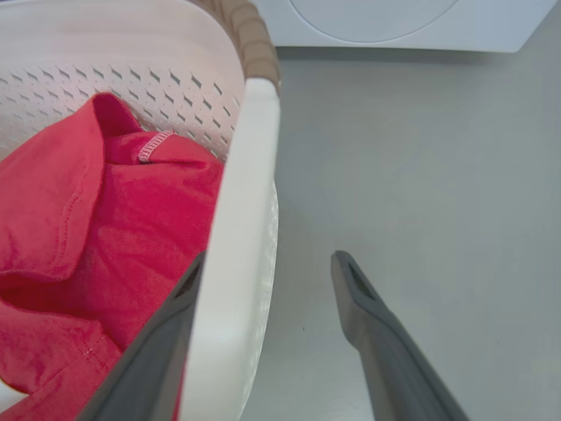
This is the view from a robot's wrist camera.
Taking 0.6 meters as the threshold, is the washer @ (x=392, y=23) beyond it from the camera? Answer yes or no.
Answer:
No.
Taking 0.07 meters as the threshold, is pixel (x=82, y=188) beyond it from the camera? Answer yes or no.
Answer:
Yes.
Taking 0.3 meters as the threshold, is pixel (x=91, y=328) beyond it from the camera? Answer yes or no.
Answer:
No.
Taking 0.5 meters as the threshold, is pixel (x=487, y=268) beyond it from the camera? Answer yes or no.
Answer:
No.
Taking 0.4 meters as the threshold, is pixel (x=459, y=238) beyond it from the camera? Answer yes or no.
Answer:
No.
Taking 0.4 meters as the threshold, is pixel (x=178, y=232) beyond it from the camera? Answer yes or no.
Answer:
No.
